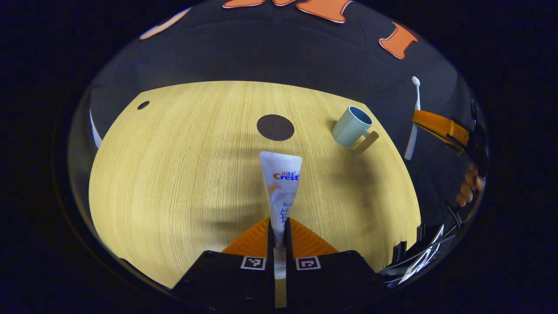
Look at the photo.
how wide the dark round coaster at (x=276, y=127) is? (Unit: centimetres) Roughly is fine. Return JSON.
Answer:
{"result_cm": 11}
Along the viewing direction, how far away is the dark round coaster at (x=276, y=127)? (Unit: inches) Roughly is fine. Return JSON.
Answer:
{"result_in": 15}
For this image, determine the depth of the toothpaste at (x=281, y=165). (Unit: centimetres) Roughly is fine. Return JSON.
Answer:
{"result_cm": 14}
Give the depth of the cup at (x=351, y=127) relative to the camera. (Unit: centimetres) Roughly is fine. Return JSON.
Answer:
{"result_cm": 35}
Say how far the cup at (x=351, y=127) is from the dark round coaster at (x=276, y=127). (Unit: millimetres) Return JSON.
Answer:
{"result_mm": 218}
